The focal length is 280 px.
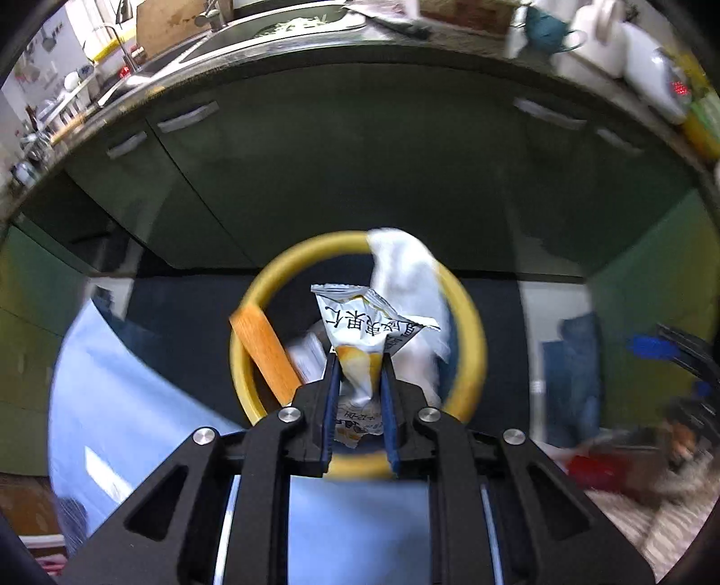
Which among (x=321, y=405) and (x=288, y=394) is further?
(x=288, y=394)

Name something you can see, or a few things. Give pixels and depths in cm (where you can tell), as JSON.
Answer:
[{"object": "sink", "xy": [269, 27]}, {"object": "orange ridged strip", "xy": [266, 355], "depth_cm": 21.6}, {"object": "crumpled white tissue", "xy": [405, 279], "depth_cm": 25.8}]

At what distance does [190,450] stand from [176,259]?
1054 millimetres

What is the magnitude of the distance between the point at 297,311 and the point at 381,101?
0.332 meters

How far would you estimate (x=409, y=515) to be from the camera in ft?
0.488

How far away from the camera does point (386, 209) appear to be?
616mm

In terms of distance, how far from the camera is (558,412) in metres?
0.732

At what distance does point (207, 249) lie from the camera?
0.817 m

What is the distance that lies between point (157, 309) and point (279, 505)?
1274 millimetres

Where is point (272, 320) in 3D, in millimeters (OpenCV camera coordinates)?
(-89, 27, 281)

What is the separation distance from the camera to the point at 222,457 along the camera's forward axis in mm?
65

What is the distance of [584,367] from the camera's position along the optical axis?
2.503 ft

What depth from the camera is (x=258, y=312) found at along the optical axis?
0.708 feet

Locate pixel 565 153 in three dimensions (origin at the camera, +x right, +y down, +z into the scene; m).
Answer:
(0.396, -0.269, 0.365)

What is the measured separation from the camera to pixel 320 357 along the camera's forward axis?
0.781 feet

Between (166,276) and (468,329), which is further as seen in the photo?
(166,276)

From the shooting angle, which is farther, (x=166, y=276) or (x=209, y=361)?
(x=166, y=276)

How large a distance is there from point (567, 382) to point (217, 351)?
129.6 cm
